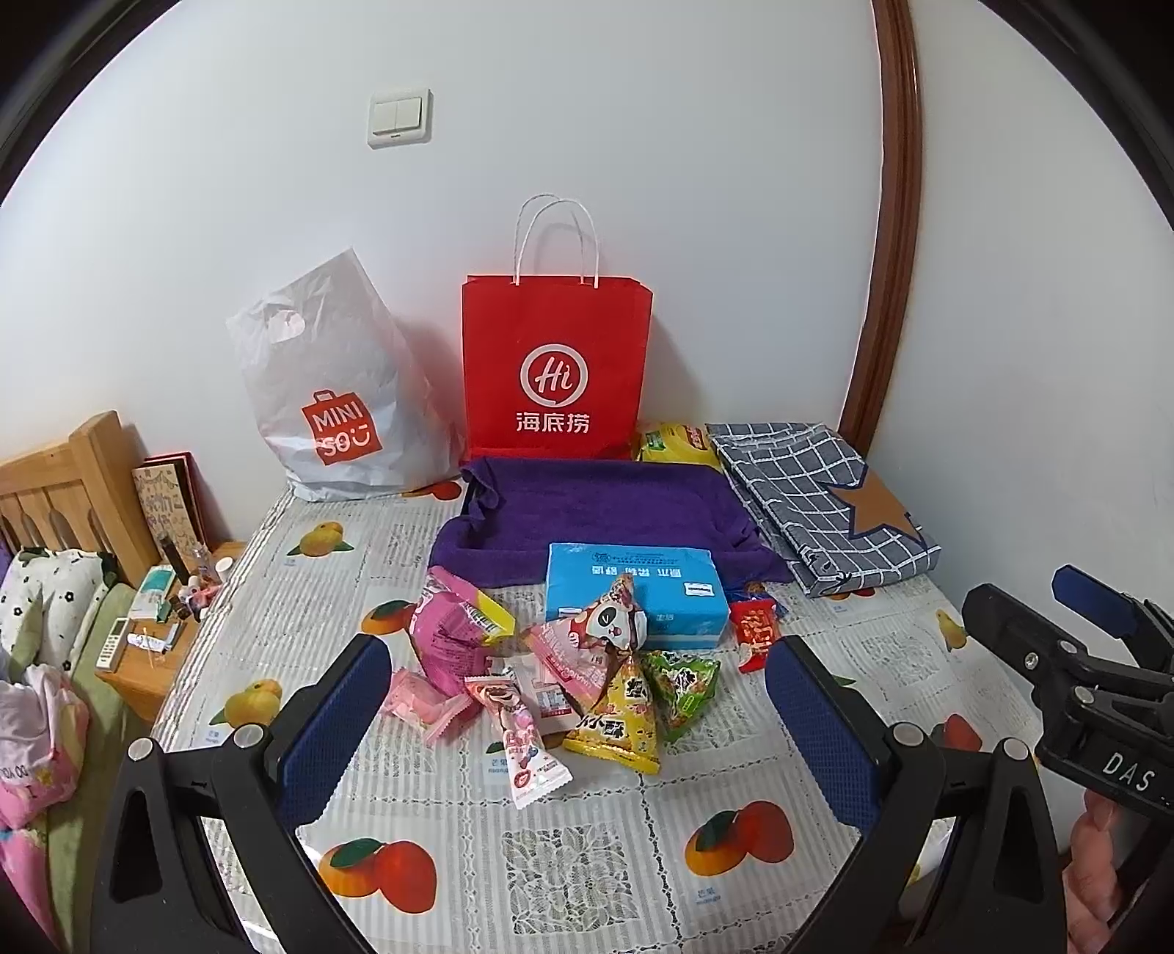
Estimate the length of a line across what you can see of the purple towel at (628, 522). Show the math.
Actual size ≈ 34.4 cm
Opposite edges: (447, 522), (753, 522)
Size in pixels = 753 − 447 = 306 px
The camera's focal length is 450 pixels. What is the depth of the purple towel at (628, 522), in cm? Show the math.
Distance from the camera = focal length × actual size ÷ size in pixels = 450 × 34.4 ÷ 306 = 50.6 cm
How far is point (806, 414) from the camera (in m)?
0.748
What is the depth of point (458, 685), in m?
0.317
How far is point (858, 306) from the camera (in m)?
0.635
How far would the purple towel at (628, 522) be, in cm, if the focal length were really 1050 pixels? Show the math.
Distance from the camera = focal length × actual size ÷ size in pixels = 1050 × 34.4 ÷ 306 = 118.0 cm
